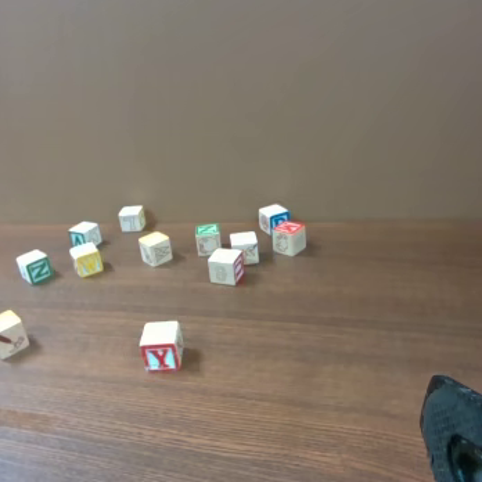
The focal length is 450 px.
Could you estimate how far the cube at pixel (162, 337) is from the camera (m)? 0.38 m
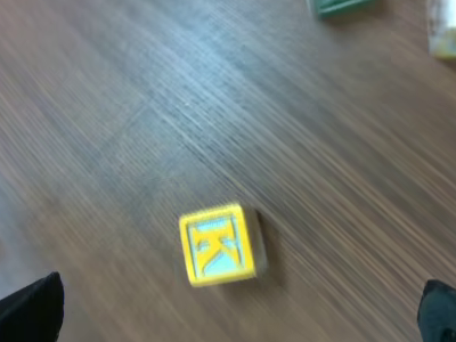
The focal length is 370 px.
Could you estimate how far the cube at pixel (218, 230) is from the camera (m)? 0.16 m
